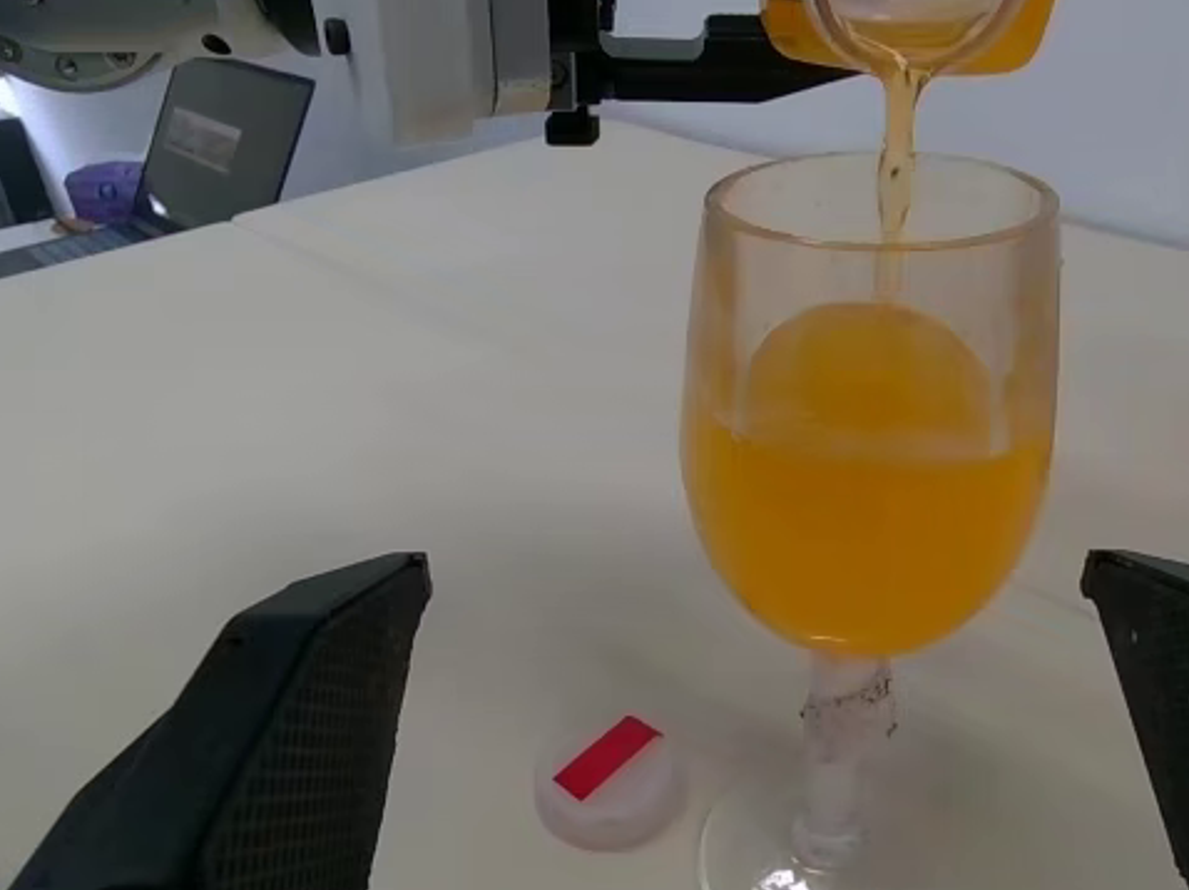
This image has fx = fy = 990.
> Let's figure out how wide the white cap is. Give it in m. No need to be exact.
0.04 m
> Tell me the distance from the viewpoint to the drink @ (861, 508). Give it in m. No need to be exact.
0.16 m
